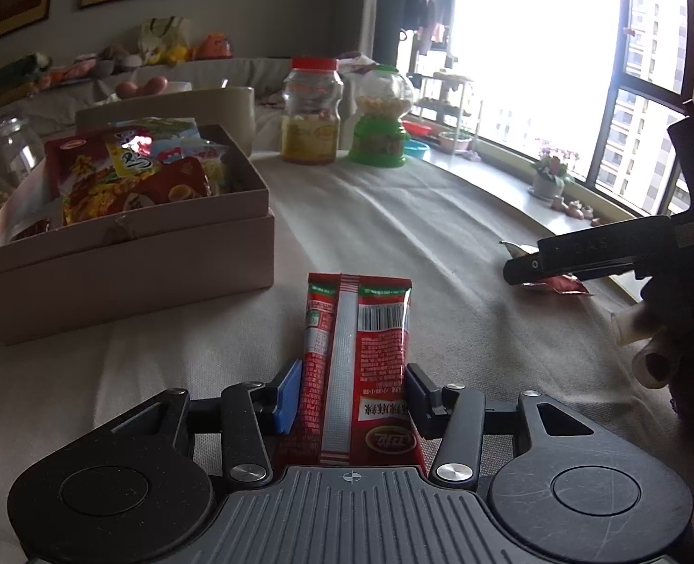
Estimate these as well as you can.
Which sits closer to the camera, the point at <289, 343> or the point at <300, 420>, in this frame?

The point at <300, 420>.

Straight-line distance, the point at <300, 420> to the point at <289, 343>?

6.8 cm.

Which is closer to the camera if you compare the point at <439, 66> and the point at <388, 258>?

The point at <388, 258>.

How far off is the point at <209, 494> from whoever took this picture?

5.1 cm.

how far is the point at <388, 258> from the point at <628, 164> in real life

285.3 cm.

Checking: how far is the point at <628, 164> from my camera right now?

193.7 cm.

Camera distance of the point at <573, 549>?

3.4 cm.

